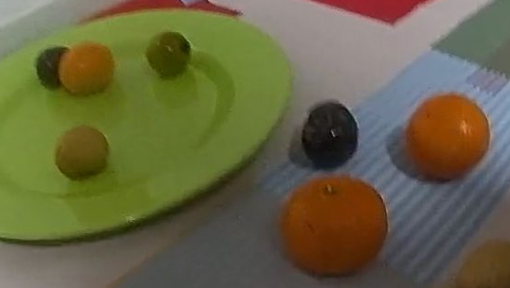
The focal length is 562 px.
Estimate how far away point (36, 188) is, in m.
0.28
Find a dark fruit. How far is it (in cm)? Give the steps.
Pixel: (329, 132)
Edge pixels: (300, 136), (359, 136)
Span in pixels = 359 - 300 = 59 px
Real span ≈ 2.8 cm
Distance from the camera = focal length * real span / span in pixels = 562 * 2.8 / 59 = 26.7 cm
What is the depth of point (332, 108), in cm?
26.3
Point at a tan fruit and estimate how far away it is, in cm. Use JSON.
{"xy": [493, 276], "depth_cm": 18.5}
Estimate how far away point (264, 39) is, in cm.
33.7
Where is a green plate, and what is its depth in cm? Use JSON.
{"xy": [237, 105], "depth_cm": 30.1}
